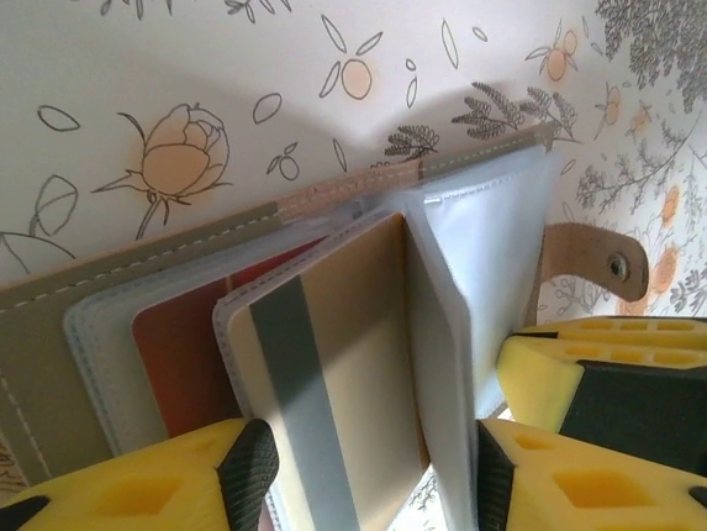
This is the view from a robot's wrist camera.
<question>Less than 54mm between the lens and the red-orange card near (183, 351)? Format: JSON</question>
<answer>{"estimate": false}</answer>
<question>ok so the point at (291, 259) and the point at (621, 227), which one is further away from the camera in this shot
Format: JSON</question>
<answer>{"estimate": "point at (621, 227)"}</answer>
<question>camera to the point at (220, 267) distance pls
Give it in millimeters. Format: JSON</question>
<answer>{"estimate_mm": 97}</answer>
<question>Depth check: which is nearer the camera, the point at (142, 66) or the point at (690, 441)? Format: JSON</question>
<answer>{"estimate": "point at (142, 66)"}</answer>
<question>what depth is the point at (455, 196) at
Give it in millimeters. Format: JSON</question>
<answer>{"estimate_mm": 137}</answer>
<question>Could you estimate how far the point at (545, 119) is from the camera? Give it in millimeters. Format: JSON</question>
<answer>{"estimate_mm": 169}</answer>
